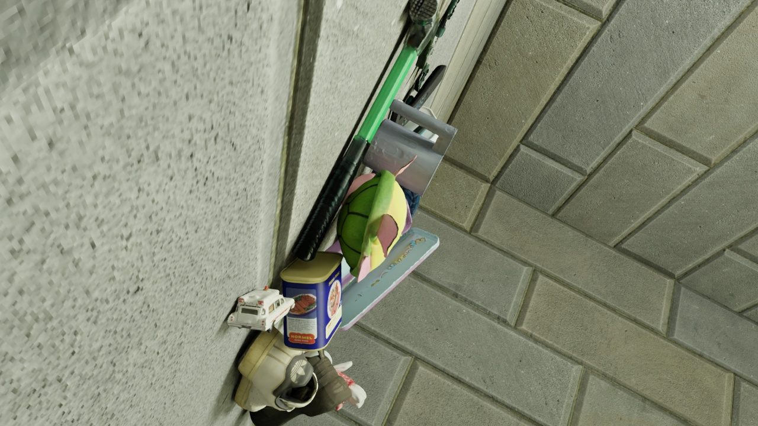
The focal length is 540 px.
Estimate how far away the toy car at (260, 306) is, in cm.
55.2
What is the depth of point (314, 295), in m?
0.649
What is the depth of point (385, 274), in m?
0.765
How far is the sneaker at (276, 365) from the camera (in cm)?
74.5
